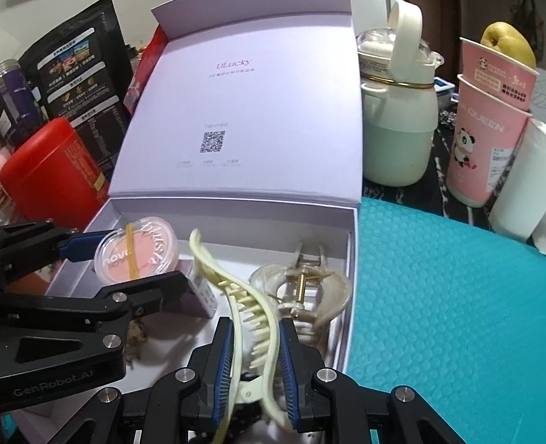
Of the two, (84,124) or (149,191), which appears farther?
(84,124)

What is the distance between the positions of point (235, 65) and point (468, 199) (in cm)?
27.7

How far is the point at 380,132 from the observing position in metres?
0.21

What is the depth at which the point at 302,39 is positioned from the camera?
201 mm

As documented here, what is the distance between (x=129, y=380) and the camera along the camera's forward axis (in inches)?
5.72

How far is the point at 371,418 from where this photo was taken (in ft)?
0.18

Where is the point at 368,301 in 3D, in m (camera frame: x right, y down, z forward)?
(0.070, 0.055, 0.170)

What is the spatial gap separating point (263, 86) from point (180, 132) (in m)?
0.08

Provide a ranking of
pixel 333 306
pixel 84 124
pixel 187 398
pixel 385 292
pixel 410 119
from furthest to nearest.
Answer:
pixel 84 124, pixel 410 119, pixel 385 292, pixel 333 306, pixel 187 398

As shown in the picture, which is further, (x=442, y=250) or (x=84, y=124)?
(x=84, y=124)

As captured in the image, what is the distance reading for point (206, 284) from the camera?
0.17 meters

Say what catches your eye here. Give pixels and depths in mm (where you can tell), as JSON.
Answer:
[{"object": "cream banana hair clip", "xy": [236, 302], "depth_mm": 113}, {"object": "open lavender box", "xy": [350, 272]}, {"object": "round pink blush compact", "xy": [137, 255], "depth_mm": 140}, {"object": "red canister", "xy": [51, 167], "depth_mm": 171}, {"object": "white roll", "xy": [531, 188]}]

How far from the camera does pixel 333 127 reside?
0.17 m

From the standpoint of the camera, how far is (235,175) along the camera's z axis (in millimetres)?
182

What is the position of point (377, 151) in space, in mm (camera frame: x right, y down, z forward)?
(101, -70, 230)

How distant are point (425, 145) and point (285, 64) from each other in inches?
5.96

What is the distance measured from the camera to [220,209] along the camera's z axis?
191 millimetres

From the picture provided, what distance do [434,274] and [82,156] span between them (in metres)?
0.34
